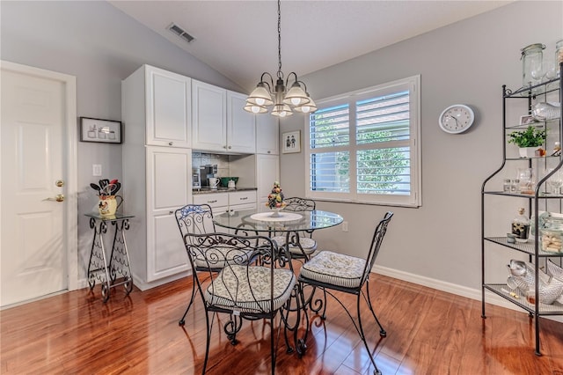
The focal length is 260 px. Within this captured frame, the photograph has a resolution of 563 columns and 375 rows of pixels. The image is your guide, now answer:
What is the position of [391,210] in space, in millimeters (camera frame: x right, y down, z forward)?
(1206, 257, 2848)

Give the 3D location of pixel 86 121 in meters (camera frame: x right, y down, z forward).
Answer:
(-1.96, -0.67, 2.60)

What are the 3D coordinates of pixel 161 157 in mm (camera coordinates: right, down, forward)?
(-1225, -310, 2637)

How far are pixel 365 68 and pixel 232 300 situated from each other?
2.85 metres

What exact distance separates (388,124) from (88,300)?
11.3 feet

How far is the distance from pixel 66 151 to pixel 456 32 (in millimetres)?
3905

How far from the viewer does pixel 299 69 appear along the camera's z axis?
3.49 meters

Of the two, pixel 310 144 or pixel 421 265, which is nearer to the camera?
pixel 421 265

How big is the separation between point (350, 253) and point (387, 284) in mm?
589

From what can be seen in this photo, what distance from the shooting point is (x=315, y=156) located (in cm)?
352

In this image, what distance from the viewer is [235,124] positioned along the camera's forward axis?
11.0 ft

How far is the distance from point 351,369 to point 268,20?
10.0 feet

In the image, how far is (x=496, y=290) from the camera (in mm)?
2012

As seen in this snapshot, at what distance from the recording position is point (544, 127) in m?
2.00

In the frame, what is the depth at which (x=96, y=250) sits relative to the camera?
274 centimetres

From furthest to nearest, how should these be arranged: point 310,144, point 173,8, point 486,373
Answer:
point 310,144
point 173,8
point 486,373

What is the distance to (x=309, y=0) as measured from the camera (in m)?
2.34

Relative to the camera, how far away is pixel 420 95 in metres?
2.60

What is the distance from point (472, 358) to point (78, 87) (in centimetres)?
395

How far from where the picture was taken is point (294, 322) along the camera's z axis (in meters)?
2.01

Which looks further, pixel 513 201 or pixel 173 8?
pixel 173 8

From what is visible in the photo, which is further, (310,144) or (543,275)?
(310,144)

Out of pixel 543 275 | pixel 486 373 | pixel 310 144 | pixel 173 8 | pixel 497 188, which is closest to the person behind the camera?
pixel 486 373
